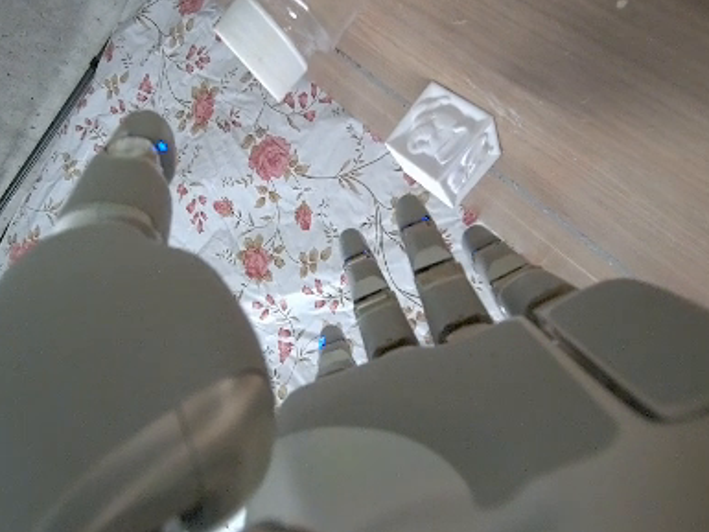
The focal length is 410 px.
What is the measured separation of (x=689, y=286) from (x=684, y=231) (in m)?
0.072

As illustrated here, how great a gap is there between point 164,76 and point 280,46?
0.798m

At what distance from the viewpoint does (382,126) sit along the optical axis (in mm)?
569

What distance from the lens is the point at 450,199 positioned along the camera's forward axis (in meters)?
0.308

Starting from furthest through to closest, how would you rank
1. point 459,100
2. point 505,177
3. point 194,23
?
point 194,23
point 505,177
point 459,100

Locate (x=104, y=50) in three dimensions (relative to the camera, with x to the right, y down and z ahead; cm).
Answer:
(-55.5, -43.9, 84.2)

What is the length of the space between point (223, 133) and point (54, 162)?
1.499 feet

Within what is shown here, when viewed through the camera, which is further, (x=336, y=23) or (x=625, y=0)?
(x=336, y=23)

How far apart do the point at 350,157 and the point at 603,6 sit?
0.569m

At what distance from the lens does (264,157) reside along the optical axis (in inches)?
28.95

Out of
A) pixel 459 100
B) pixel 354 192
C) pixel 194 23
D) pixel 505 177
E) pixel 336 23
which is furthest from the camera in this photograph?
pixel 194 23

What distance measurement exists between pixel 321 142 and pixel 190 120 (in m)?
0.292

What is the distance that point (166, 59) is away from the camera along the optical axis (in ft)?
2.623

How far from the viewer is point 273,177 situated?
28.73 inches

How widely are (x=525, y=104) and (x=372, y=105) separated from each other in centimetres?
29.7

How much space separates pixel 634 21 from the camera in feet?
0.439

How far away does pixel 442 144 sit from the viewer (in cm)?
28.4

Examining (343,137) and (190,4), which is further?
(190,4)

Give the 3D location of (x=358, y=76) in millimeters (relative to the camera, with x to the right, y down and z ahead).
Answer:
(2, -188, 438)

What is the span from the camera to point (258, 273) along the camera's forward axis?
2.394 feet

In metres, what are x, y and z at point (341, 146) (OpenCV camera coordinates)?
(-0.025, -0.189, 0.696)

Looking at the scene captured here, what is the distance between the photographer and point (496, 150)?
30.7 cm

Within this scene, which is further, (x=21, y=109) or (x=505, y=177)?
(x=21, y=109)
